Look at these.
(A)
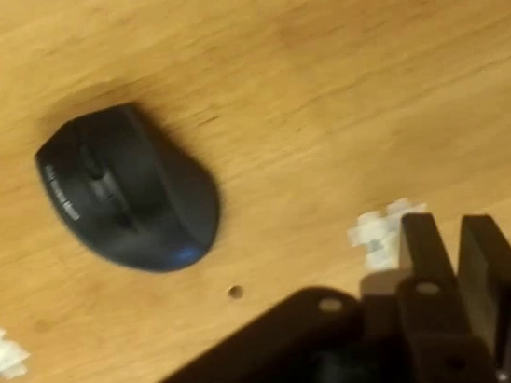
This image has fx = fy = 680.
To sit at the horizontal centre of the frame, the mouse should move right.
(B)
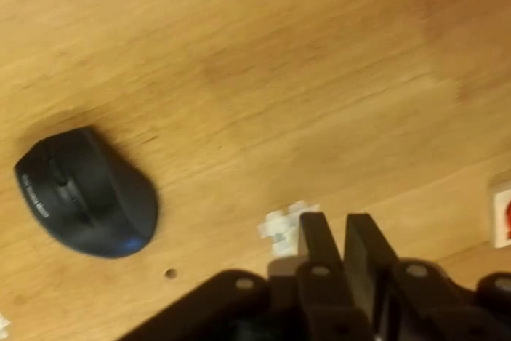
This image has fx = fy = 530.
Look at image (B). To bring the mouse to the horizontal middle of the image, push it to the right.
